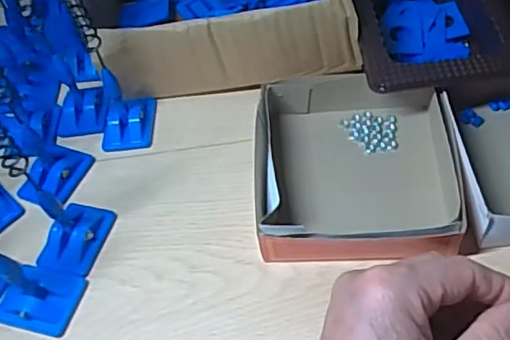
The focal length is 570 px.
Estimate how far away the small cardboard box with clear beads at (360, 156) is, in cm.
36.7
